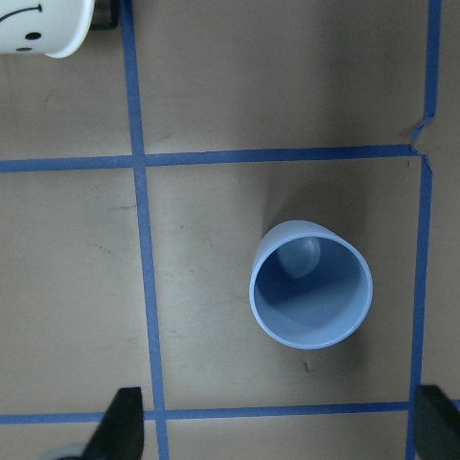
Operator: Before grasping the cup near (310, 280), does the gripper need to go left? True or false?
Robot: false
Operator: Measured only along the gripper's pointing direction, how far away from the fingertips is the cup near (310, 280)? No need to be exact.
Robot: That'd be 0.22 m.
